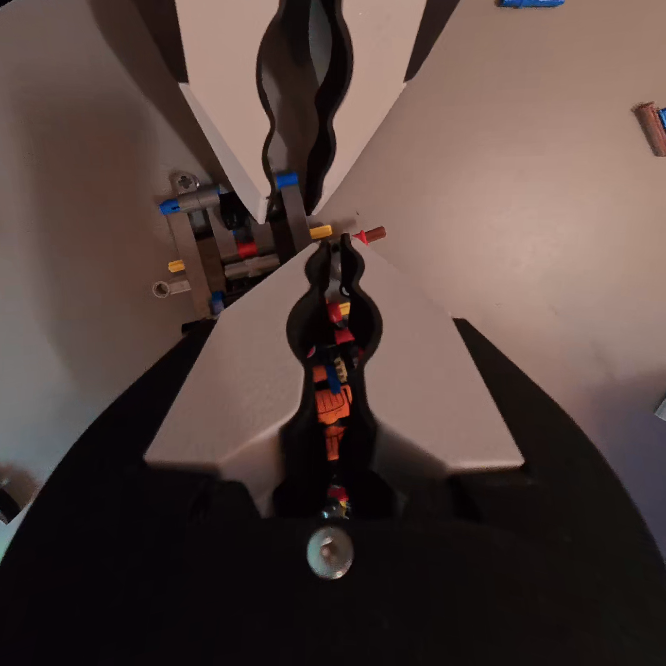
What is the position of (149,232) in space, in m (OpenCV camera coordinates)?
(-0.084, -0.047, 0.174)

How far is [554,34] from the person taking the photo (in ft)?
0.472

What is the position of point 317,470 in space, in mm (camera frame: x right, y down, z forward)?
(-6, 53, 166)

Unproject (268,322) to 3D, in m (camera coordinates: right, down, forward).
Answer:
(-0.015, -0.003, 0.094)

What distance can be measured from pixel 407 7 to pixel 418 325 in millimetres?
86

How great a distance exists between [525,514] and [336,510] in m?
0.115

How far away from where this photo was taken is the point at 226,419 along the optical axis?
7.3 centimetres

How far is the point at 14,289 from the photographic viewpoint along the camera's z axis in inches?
7.24

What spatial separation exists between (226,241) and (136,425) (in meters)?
0.107

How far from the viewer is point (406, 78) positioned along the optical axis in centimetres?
11.3

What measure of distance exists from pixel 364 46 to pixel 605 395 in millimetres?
197

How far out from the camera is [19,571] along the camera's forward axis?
0.056 meters

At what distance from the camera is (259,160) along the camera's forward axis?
4.81 inches

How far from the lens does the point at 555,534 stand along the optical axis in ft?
0.195

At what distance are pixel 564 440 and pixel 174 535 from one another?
0.063 metres

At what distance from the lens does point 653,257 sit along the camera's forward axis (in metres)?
0.177

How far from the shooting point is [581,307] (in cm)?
18.6

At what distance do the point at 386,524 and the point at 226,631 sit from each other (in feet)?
0.072
